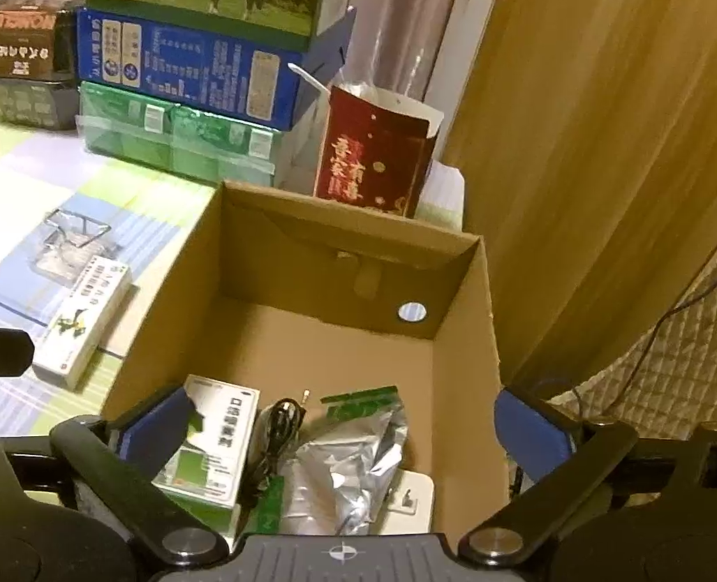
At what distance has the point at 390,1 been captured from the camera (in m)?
1.32

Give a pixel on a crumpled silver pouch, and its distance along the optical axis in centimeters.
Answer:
[357,453], 33.5 centimeters

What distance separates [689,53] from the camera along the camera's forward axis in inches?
21.23

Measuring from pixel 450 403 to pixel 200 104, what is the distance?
15.62 inches

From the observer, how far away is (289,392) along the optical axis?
16.64 inches

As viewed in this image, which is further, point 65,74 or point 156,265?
point 65,74

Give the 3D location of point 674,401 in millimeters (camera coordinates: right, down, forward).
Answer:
(458, 165, 646)

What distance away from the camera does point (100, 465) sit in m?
0.07

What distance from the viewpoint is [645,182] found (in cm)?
68.5

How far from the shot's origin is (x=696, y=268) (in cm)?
76.6

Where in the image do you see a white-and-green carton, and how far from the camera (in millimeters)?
[209,447], 318 millimeters

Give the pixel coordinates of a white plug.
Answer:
(414, 495)

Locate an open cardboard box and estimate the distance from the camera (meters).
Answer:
(470, 340), 0.375 meters

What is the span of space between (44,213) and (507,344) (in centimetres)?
80.2

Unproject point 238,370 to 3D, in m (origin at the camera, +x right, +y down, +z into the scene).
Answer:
(-0.100, 0.067, 0.424)

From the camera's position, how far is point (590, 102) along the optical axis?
2.042 ft

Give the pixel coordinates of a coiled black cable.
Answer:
(276, 428)

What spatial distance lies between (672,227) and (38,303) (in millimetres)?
866

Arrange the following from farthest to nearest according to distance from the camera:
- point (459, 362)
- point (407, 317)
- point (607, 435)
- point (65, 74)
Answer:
point (65, 74) > point (407, 317) > point (459, 362) > point (607, 435)

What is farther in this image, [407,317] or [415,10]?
[415,10]

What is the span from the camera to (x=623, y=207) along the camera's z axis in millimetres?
721

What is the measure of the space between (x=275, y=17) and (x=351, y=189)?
7.43 inches
